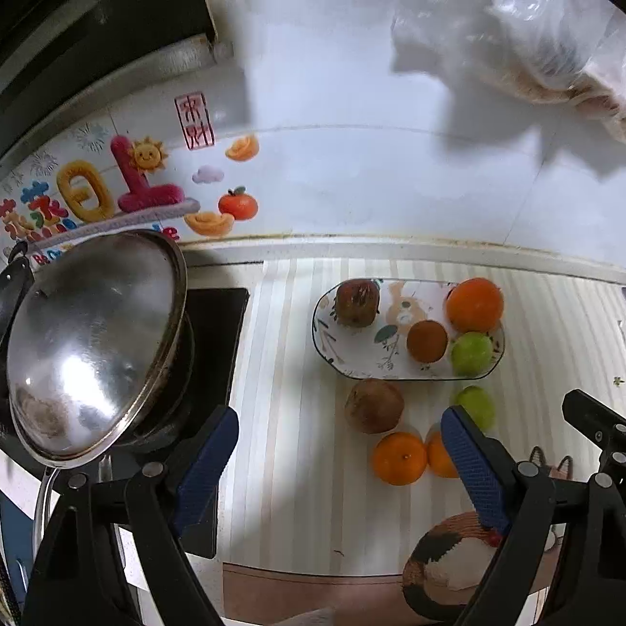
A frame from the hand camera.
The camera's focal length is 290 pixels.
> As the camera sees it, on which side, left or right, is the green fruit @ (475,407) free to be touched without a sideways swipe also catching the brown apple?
Right
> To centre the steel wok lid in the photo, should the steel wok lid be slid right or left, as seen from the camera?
Right
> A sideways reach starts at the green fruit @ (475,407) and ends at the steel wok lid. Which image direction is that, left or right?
Left
